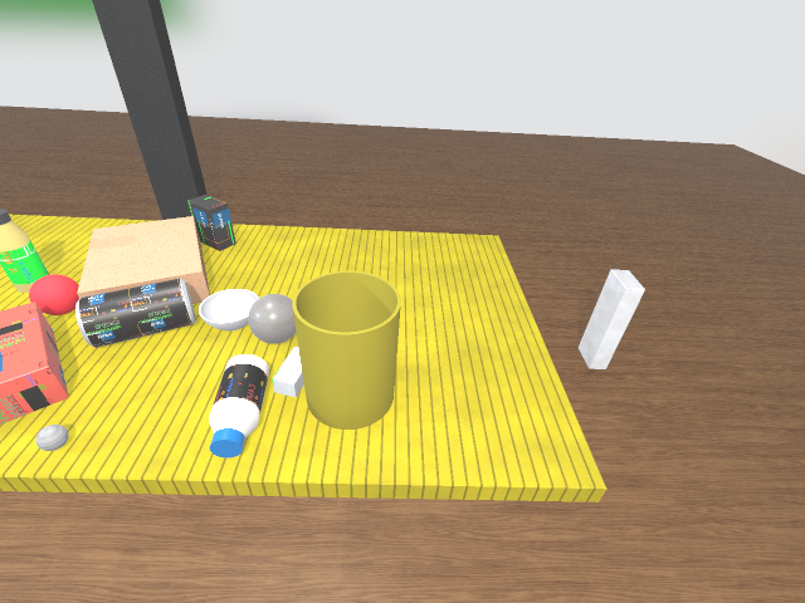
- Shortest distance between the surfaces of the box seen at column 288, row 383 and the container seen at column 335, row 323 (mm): 6
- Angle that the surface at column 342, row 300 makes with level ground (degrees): 89
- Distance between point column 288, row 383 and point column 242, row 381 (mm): 53
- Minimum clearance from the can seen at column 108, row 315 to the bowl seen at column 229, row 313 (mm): 7
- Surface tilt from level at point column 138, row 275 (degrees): 1
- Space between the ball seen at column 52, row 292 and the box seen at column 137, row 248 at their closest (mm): 10
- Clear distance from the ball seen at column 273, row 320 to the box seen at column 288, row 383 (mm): 21
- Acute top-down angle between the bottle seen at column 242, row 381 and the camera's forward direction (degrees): 8
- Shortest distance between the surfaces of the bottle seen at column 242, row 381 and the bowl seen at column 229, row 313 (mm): 85
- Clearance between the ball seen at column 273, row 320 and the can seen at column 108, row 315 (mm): 78
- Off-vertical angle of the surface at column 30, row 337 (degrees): 90
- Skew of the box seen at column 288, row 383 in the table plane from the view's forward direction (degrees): 12
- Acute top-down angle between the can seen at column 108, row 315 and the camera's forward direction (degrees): 60
